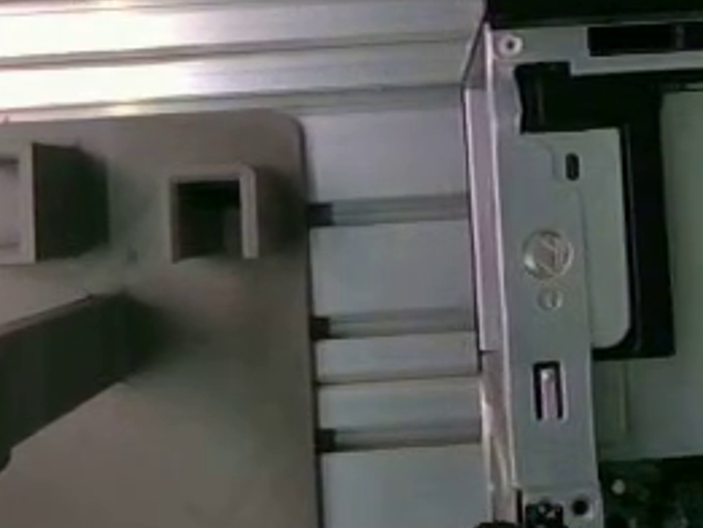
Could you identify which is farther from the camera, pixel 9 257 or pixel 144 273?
pixel 144 273

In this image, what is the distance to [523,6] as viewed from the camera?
0.204 m

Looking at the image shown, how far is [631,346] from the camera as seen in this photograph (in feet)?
0.688

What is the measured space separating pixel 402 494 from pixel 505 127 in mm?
210

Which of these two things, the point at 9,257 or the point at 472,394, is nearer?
the point at 9,257

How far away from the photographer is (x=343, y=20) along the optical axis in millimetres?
377

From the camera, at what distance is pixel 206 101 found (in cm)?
38.4

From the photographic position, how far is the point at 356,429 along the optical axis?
1.271ft

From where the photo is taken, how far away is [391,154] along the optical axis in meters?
0.379

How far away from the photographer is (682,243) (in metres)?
0.216

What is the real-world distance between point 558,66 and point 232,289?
199mm

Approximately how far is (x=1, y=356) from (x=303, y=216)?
5.42 inches

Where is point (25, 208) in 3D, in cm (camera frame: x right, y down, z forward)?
(-10.1, -1.8, 34.4)

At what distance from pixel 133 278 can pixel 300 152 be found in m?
0.073

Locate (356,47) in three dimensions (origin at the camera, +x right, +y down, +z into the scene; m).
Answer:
(0.002, -0.078, 0.377)

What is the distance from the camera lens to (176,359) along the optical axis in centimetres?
38.5

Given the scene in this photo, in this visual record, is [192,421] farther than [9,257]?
Yes

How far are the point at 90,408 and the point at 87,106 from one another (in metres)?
0.106

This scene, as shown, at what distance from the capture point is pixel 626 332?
0.209m

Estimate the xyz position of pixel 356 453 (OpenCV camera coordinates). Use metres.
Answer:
(0.003, 0.066, 0.387)

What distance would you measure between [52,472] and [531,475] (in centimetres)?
22.9
